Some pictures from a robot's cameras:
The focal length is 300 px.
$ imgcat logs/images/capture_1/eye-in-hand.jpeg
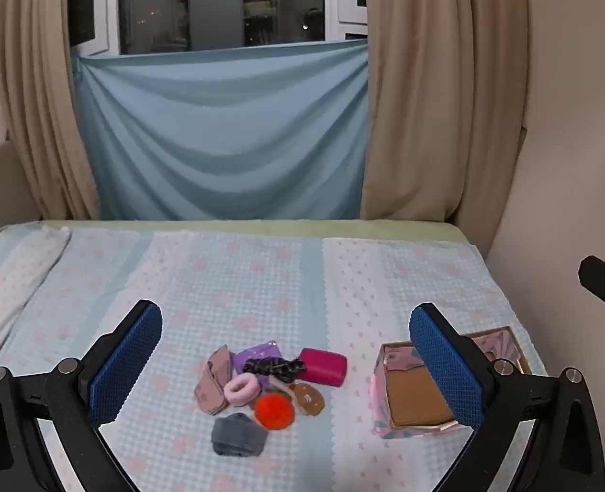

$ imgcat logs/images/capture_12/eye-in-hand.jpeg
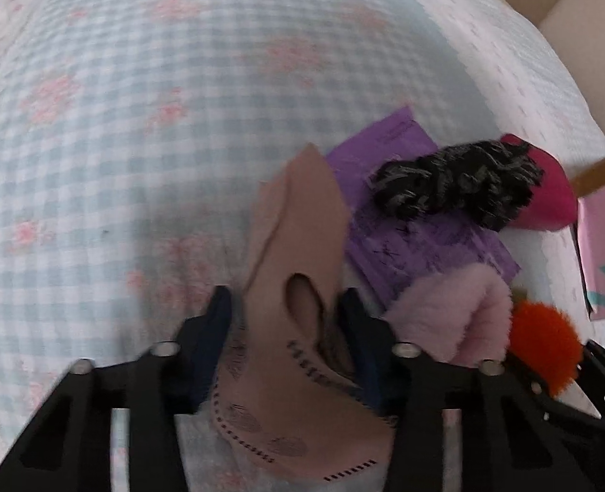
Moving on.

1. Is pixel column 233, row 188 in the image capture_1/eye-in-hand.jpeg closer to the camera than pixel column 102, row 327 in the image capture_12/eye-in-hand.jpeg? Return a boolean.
false
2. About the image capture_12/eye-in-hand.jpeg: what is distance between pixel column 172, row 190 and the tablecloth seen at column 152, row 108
about 5.4 cm
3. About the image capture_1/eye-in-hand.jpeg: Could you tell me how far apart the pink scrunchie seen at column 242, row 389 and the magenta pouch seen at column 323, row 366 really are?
about 16.4 cm
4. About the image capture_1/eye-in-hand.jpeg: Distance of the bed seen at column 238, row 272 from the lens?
about 80.1 cm
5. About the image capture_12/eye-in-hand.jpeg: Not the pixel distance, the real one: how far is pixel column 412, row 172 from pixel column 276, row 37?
about 12.3 cm
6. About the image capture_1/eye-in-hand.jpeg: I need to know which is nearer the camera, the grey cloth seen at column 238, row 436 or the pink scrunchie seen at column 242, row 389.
the grey cloth
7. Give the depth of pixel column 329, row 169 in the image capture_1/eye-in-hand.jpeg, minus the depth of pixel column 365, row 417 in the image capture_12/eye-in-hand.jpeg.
105.2 cm
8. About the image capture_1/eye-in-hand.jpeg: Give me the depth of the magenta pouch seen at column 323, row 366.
about 54.7 cm
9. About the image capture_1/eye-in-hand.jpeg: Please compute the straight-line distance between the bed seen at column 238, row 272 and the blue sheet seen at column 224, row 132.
about 56.7 cm
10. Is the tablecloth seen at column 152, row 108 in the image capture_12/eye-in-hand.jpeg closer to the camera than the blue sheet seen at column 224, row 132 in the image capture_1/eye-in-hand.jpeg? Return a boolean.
true
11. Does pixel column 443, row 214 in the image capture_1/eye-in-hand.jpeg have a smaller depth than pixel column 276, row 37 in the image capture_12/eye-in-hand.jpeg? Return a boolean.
false
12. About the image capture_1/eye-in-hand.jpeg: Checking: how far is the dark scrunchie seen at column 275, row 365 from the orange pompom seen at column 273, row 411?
about 9.6 cm
